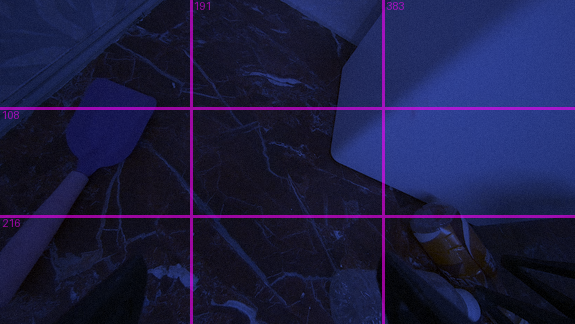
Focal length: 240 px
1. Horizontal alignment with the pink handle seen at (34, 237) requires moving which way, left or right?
Left
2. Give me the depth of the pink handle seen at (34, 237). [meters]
0.191 m
